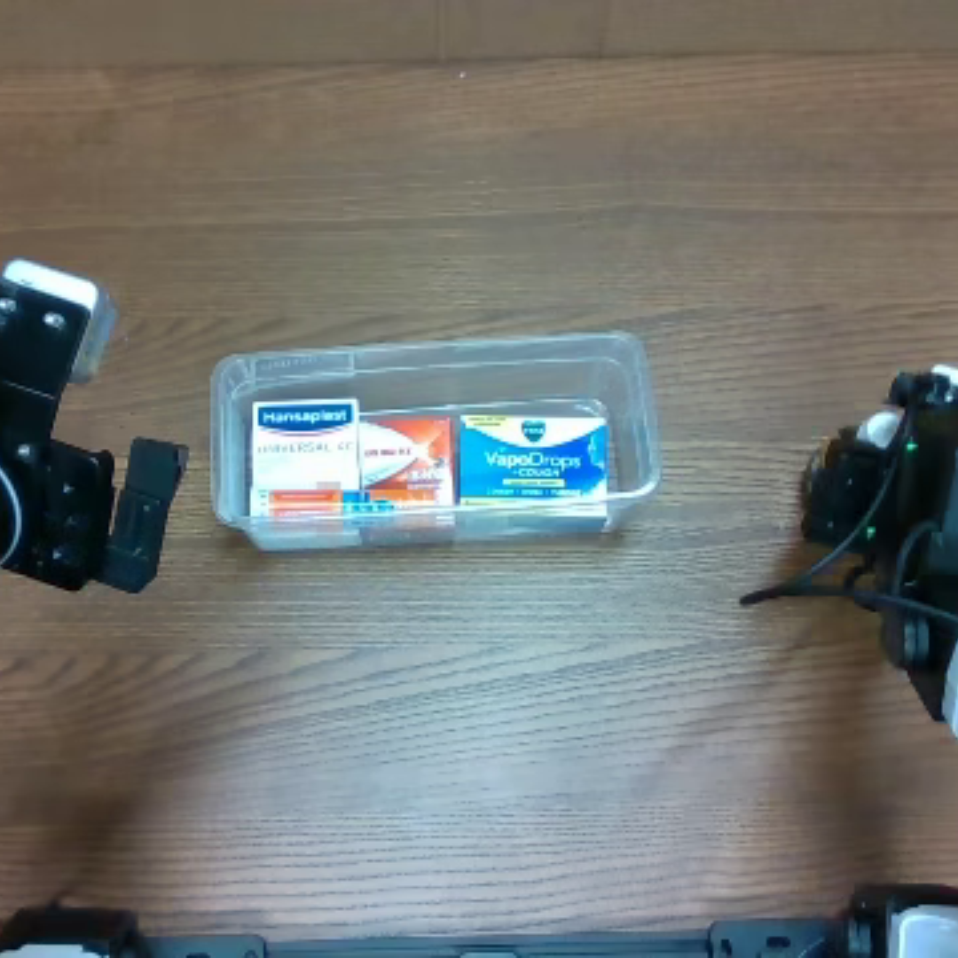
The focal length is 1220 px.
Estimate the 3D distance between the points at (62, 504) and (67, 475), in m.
0.01
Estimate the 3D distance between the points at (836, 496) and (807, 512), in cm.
2.2
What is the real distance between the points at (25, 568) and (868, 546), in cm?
50.2
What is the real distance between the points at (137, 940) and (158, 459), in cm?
33.2
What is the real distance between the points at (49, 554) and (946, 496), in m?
0.47
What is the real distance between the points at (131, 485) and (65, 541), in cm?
3.7
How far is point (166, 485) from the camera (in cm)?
52.6
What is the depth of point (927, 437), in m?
0.67
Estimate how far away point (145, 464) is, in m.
0.53
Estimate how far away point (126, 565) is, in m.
0.54
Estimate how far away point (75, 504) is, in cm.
50.8
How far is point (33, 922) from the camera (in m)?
0.69
